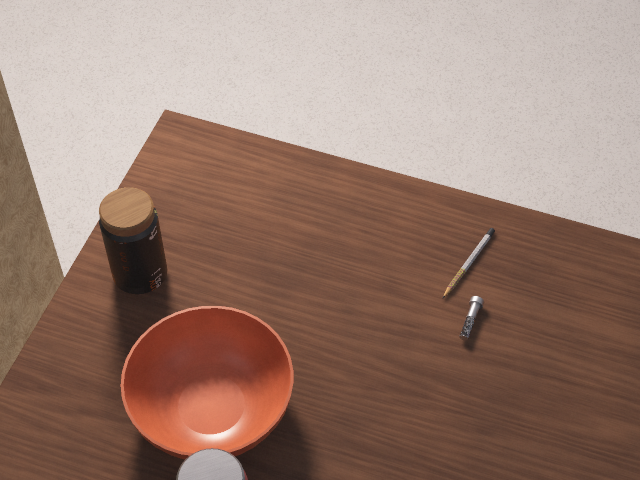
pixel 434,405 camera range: 1.21 metres
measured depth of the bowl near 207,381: 1.23 metres
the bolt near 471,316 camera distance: 1.26 metres
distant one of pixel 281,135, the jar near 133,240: pixel 281,135
